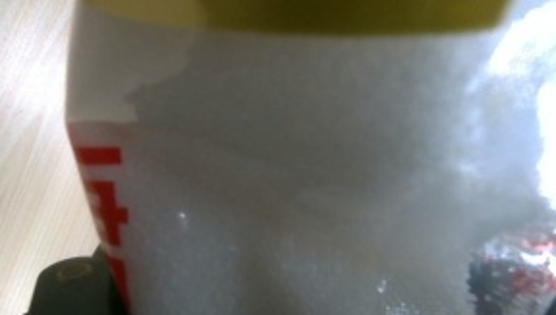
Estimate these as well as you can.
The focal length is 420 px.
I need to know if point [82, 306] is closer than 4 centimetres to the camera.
no
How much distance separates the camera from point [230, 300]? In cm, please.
6.8 centimetres
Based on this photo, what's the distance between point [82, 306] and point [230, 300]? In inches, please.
0.9 inches
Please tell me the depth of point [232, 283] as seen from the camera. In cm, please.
6.8 centimetres
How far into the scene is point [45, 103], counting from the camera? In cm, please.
22.5 centimetres
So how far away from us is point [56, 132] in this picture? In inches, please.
9.7 inches
